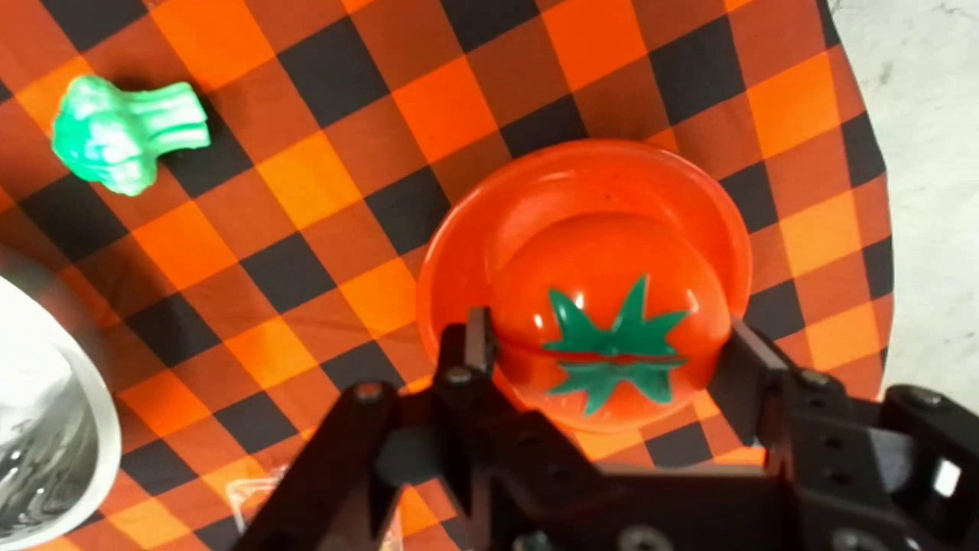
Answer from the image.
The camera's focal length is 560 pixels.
the tomato at (x=609, y=312) z distance from camera (mm) = 136
grip width for the tomato at (x=609, y=312) (mm) = 59
